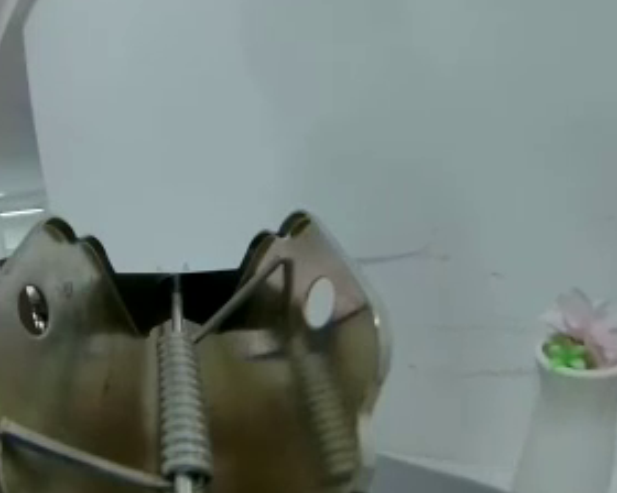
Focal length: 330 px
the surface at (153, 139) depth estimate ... 0.598 meters.
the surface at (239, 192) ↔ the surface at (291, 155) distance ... 0.111 meters.
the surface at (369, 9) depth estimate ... 0.390 meters.
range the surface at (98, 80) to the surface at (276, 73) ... 0.522 meters.
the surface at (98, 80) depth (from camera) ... 0.652 meters.
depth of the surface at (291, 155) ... 0.477 meters.
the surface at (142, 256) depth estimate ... 0.674 meters.
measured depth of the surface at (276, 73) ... 0.462 meters.
